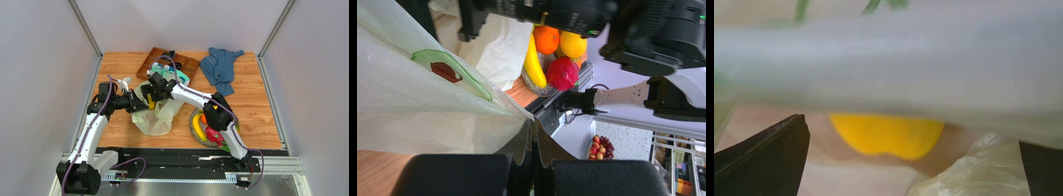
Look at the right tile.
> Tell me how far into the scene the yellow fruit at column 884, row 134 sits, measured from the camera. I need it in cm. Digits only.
19.5
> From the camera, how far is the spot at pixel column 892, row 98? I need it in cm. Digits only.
18.4
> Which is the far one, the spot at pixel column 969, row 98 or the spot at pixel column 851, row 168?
spot at pixel column 851, row 168
